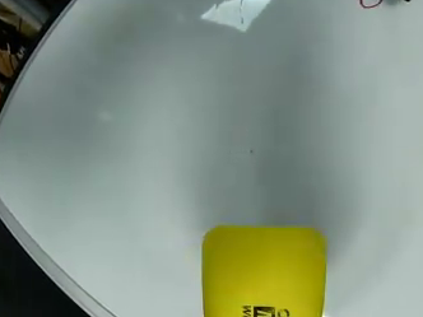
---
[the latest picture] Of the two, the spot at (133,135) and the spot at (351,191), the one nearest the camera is the spot at (351,191).
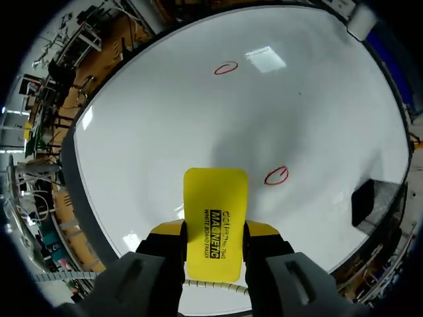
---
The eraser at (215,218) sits four inches from the camera.
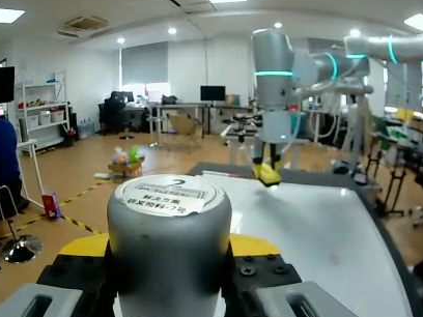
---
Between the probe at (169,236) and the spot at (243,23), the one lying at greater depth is the spot at (243,23).
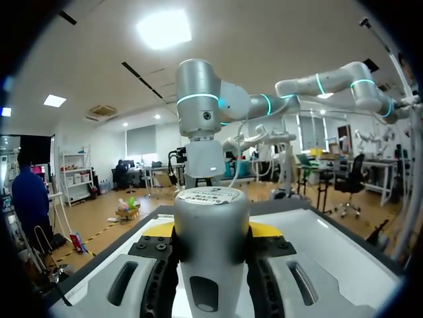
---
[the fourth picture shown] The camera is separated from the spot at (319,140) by one hundred forty-four inches.
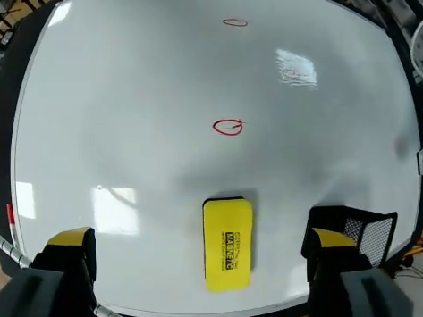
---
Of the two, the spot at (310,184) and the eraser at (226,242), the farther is the spot at (310,184).
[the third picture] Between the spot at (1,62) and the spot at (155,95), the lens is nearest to the spot at (1,62).
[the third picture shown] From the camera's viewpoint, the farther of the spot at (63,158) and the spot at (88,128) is the spot at (88,128).
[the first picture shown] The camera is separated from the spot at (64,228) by eight inches.
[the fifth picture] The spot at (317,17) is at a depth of nine inches.
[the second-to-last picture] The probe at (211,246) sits three inches from the camera.
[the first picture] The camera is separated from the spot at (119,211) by eight inches.
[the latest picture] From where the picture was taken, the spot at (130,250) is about eight inches away.
